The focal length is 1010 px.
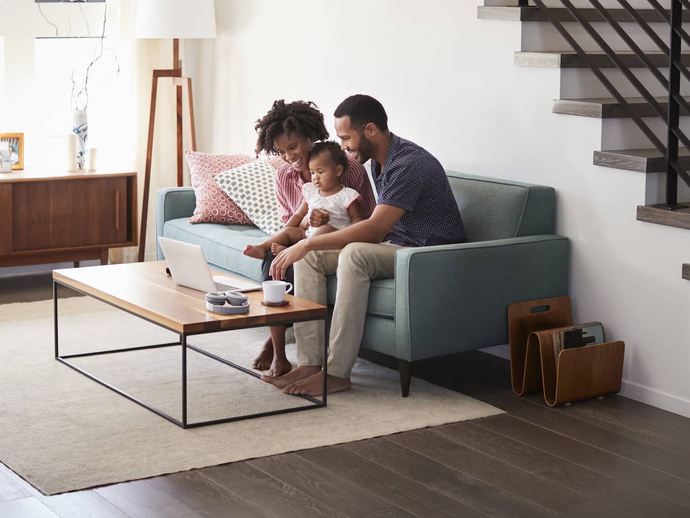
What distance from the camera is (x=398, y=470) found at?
9.56ft

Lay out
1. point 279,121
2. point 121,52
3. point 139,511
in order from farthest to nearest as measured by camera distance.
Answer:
point 121,52, point 279,121, point 139,511

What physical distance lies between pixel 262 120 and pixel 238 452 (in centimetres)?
152

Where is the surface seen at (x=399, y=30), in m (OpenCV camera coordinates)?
(0.25, -1.06, 4.67)

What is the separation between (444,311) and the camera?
3572mm

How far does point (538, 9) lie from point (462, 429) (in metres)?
1.77

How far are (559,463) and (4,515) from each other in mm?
1575

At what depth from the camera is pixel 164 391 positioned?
3629 mm

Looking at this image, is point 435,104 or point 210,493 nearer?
point 210,493

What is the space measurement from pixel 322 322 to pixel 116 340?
1124 millimetres

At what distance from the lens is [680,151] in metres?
4.00

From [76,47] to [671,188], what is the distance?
146 inches

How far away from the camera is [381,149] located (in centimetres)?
379

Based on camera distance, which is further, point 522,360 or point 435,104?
point 435,104

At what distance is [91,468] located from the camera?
2.87 m

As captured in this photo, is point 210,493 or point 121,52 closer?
point 210,493

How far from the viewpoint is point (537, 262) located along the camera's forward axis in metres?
3.81

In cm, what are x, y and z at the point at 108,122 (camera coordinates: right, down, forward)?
(-139, -80, 590)

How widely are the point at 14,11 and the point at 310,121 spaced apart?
2442 mm

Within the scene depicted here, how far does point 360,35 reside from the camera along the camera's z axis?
4928 mm

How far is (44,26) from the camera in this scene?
223 inches

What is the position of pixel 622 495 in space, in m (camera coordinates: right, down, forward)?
(0.76, 0.65, 2.77)

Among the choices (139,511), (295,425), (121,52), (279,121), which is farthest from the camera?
(121,52)
